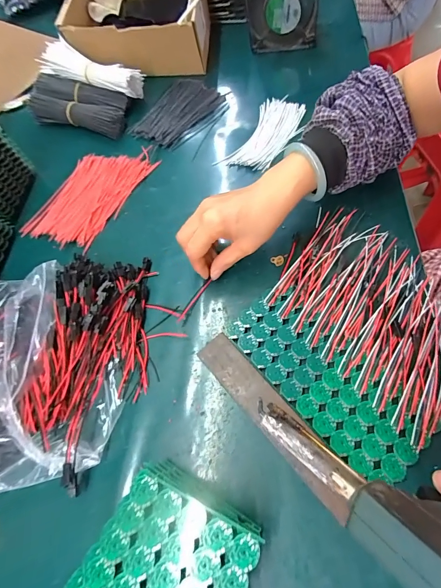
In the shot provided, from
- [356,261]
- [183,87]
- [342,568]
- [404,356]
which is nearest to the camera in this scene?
[342,568]

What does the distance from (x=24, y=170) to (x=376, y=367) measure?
0.547 metres

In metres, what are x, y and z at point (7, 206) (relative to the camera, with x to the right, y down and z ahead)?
(-0.281, -0.122, 0.485)

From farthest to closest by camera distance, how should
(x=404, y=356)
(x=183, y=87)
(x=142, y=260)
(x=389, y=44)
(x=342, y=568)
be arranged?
(x=389, y=44)
(x=183, y=87)
(x=142, y=260)
(x=404, y=356)
(x=342, y=568)

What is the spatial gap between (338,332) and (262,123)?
354mm

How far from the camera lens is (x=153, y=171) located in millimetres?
492

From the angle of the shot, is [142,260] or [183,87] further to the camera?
[183,87]

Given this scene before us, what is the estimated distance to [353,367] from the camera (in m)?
0.307

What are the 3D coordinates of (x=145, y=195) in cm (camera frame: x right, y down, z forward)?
(-10.0, -14.3, 47.4)

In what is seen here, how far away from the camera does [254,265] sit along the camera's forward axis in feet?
1.291

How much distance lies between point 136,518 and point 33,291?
0.247m

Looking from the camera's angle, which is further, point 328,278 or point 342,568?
point 328,278

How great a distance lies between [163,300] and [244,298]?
96 mm

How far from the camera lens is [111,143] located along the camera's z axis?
54.3cm

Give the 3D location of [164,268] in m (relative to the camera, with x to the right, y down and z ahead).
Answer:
(-0.065, -0.035, 0.416)

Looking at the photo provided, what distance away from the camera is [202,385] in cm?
34.0

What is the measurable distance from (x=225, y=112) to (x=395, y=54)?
1.010m

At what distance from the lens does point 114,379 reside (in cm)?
35.8

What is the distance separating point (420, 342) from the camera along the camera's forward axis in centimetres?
29.4

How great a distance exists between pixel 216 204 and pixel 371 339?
213 mm

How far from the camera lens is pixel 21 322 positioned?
0.380 metres

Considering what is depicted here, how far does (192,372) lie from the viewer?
348 millimetres
